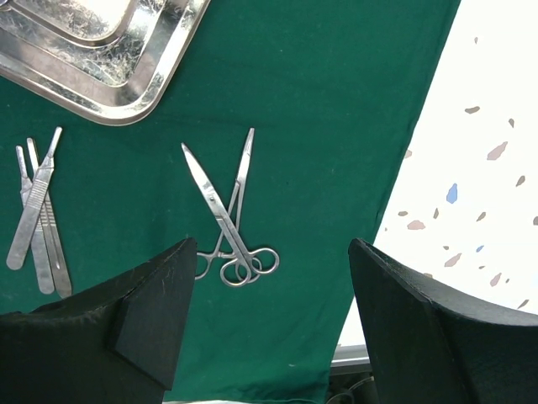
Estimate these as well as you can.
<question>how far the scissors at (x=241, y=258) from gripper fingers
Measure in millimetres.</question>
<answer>147 mm</answer>
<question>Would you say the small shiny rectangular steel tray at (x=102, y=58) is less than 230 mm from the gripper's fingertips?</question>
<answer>yes</answer>
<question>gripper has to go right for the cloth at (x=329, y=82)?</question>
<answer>yes</answer>
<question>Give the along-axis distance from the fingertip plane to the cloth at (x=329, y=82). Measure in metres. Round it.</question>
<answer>0.14 m</answer>
